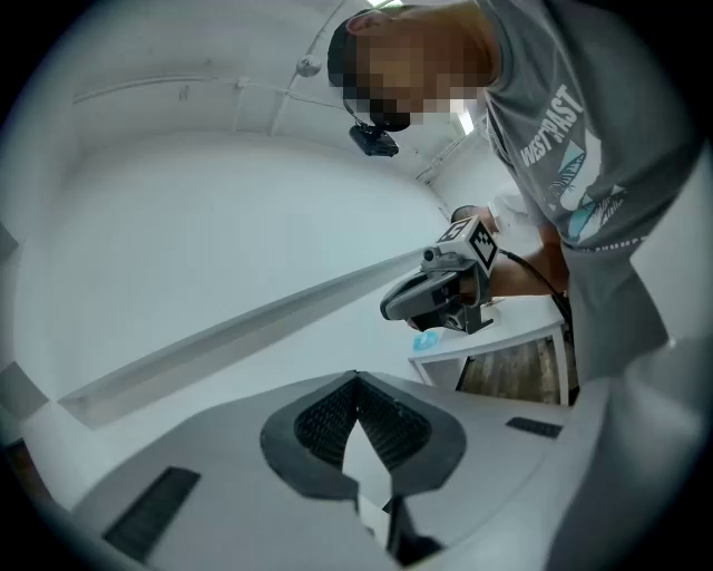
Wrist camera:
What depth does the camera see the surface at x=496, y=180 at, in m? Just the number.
2.018
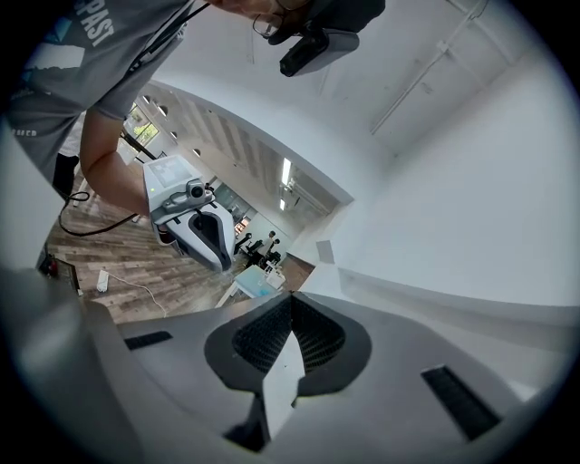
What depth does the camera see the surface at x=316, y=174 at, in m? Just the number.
1.331
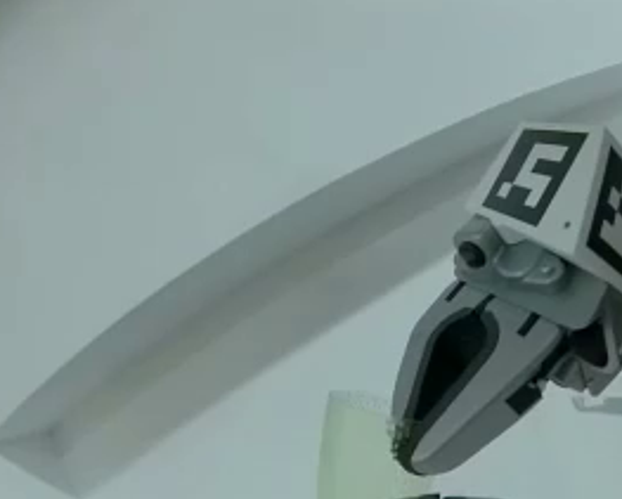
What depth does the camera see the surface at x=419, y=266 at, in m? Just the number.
0.622
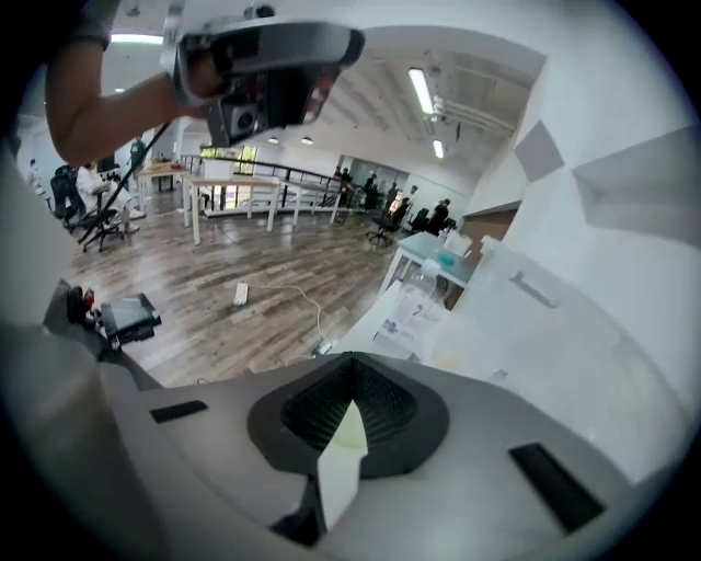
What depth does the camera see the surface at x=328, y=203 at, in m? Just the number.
4.708
